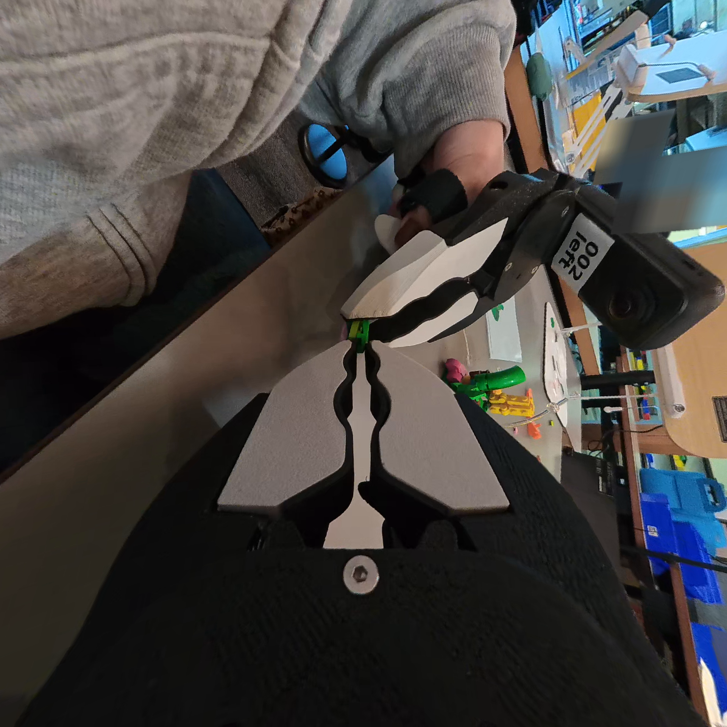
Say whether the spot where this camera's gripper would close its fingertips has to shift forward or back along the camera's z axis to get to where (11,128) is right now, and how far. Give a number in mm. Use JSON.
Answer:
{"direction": "back", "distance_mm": 98}

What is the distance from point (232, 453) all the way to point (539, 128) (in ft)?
2.336

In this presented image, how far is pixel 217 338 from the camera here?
0.128 metres

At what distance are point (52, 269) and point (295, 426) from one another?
0.134 m

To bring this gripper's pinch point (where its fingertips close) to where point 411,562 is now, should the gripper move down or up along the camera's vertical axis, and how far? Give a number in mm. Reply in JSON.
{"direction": "down", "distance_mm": 42}

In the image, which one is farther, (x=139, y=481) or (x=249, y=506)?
(x=139, y=481)

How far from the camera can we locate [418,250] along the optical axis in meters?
0.139

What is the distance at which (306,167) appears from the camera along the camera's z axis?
46.03 inches

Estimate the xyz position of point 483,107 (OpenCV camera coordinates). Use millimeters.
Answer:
(69, -146, 175)

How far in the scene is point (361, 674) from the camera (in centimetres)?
4.0

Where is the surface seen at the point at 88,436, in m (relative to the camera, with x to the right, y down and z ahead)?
(-0.086, 0.023, 0.095)

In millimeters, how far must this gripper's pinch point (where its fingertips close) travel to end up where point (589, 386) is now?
948

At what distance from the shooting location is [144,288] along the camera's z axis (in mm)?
168

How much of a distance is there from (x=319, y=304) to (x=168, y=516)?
128mm

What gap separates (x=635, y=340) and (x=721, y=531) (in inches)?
108.84

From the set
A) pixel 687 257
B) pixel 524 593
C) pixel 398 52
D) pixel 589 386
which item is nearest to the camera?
pixel 524 593

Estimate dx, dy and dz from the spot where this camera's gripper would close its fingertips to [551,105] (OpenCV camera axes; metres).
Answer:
(0.354, -0.476, 0.428)

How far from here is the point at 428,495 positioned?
0.066 meters

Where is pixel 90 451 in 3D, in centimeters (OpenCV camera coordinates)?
(-8.5, 2.7, 9.5)

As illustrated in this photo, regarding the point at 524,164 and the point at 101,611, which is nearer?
the point at 101,611

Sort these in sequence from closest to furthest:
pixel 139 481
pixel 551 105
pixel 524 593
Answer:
1. pixel 524 593
2. pixel 139 481
3. pixel 551 105

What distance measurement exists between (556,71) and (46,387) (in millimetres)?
1488

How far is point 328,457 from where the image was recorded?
0.246ft

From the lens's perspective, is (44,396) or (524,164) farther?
(524,164)

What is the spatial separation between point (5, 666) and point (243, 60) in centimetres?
15.7

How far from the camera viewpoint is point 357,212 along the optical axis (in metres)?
0.208

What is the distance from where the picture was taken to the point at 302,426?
0.275 feet
